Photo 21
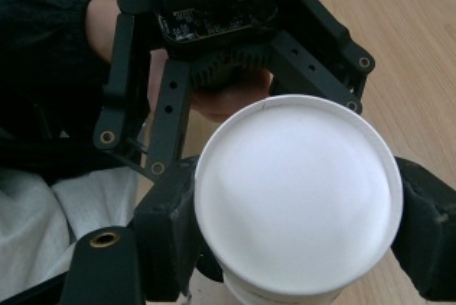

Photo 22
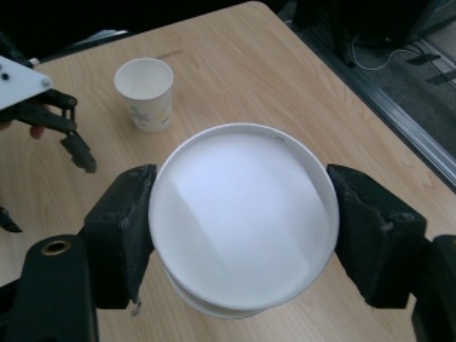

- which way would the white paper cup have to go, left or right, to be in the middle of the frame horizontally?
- right
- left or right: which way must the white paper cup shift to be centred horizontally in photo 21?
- left
